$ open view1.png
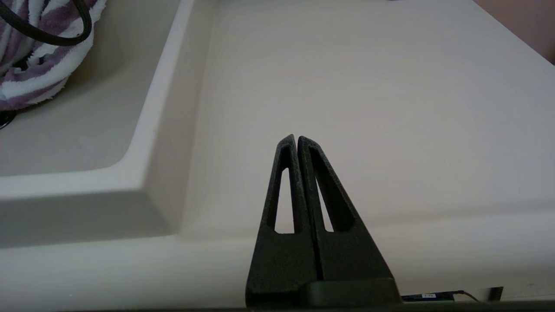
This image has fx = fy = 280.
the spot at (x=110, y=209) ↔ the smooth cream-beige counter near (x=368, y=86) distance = 24.4 cm.
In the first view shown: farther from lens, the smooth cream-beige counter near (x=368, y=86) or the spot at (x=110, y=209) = The smooth cream-beige counter near (x=368, y=86).
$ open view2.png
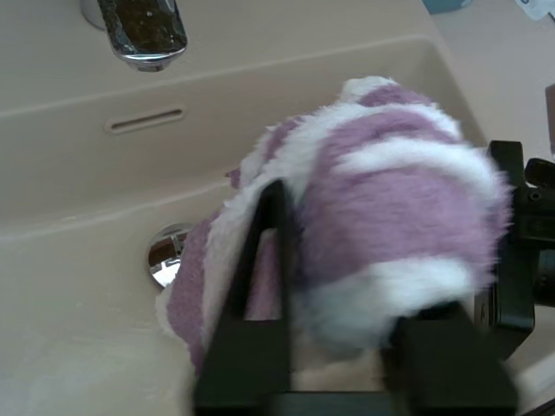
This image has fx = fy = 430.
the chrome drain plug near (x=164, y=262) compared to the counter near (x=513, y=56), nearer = The chrome drain plug.
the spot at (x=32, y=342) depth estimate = 37.4 cm.
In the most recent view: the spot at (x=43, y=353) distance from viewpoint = 37.4 cm.
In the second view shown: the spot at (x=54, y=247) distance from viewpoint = 40.9 cm.
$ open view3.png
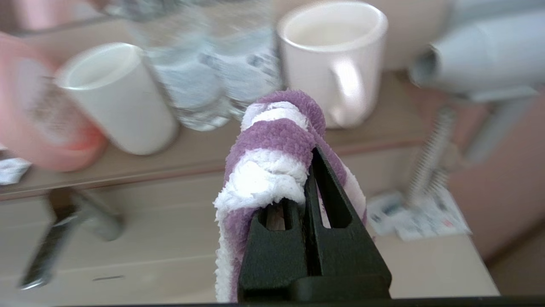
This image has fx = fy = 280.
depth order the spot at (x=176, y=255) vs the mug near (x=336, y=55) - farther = The spot at (x=176, y=255).
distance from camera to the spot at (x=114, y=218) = 53.3 cm.
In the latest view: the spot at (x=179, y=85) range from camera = 25.1 cm.
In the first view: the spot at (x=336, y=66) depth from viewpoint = 30.2 cm.
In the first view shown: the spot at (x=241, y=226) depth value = 19.4 cm.
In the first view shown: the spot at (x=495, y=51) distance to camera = 31.1 cm.
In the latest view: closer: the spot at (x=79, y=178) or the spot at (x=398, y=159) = The spot at (x=79, y=178).
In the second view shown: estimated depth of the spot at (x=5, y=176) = 36.2 cm.
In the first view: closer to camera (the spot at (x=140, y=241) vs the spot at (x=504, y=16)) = The spot at (x=140, y=241).
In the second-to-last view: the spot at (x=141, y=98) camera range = 35.7 cm.
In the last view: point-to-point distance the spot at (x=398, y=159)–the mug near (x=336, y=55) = 32.5 cm.
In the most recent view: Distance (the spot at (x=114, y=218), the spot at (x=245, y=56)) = 46.7 cm.
